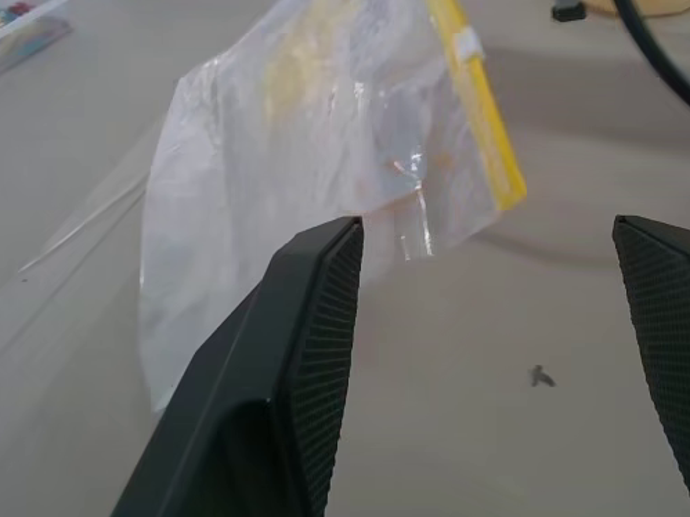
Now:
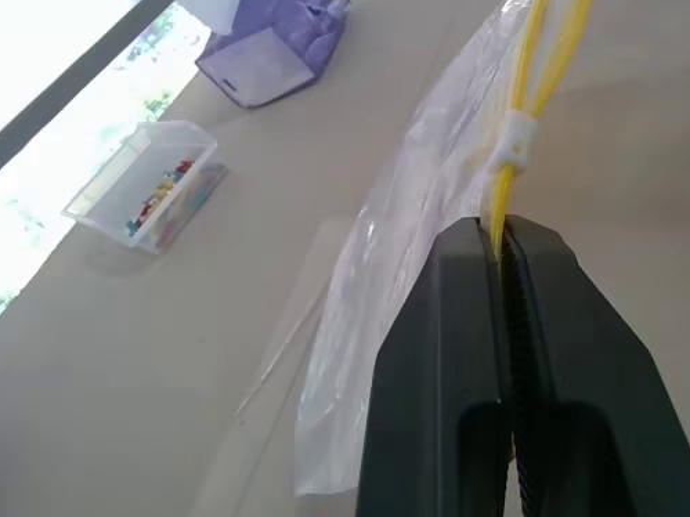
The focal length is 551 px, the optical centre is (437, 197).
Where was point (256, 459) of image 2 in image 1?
[29, 317]
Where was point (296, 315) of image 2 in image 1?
[109, 195]
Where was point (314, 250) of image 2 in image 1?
[146, 139]
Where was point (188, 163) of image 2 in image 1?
[26, 7]
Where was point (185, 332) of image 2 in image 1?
out of view
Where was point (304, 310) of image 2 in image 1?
[119, 192]
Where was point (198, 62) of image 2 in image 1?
out of view
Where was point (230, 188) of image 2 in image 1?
[70, 49]
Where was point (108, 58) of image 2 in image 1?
out of view
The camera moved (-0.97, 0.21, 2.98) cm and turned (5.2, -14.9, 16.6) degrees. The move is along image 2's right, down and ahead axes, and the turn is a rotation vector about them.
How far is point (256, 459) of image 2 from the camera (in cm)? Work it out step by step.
Same point in image 1: (29, 317)
Lens distortion: small
Without the rotation = (29, 317) rotated by (-5.2, 14.9, -16.6) degrees = (259, 433)
Parallax in y = 433 − 459 = -26 px
Pixels from centre = 433 − 197 = 236 px
Depth = (focal length × move down − pixels from centre × move ahead) ÷ parallax = (551 × 0.21 − 236 × 2.98) ÷ (-26) = (115.71 − 703.28) ÷ (-26) = -587.57 ÷ (-26) = 22.6 cm
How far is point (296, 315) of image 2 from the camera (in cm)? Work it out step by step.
Same point in image 1: (109, 195)
Lens distortion: small
Without the rotation = (109, 195) rotated by (-5.2, 14.9, -16.6) degrees = (295, 308)
Parallax in y = 308 − 315 = -7 px, too small to triangulate
Depth by eye ≈ 26.9 cm
